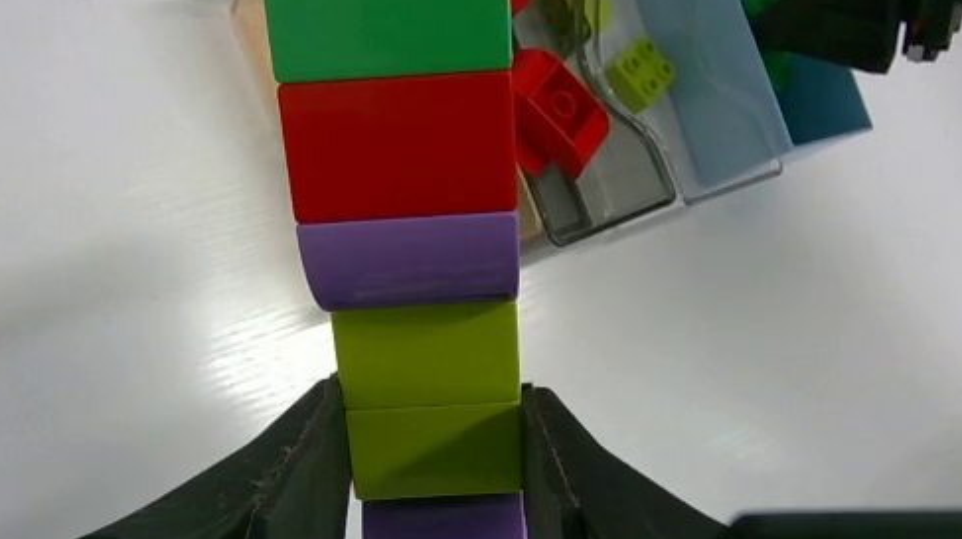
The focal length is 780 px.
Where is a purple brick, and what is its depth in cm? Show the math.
Location: (388, 263)
Endpoints: (304, 268), (517, 254)
Apparent size = sqrt((517 - 304)^2 + (268 - 254)^2) = 213 px
Physical size: about 3.1 cm
Distance from the camera = focal length * physical size / apparent size = 780 * 3.1 / 213 = 11.4 cm
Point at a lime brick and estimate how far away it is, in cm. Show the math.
Location: (445, 354)
Endpoints: (339, 362), (516, 350)
Apparent size = sqrt((516 - 339)^2 + (362 - 350)^2) = 177 px
Physical size: about 3.0 cm
Distance from the camera = focal length * physical size / apparent size = 780 * 3.0 / 177 = 13.2 cm
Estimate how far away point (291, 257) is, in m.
0.356
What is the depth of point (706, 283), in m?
0.465
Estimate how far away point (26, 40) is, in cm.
32.2
